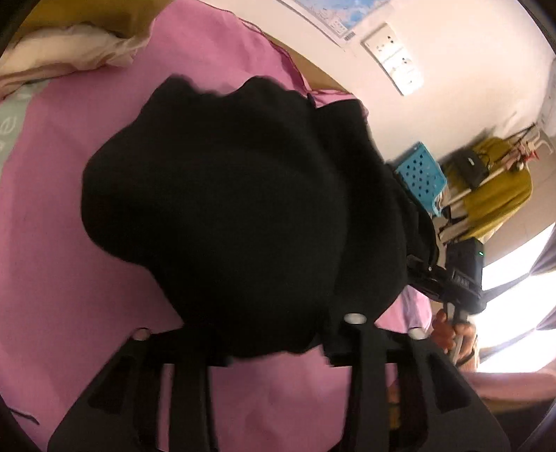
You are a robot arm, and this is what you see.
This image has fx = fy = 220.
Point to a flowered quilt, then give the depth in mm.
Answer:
flowered quilt not visible
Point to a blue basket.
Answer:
column 420, row 174
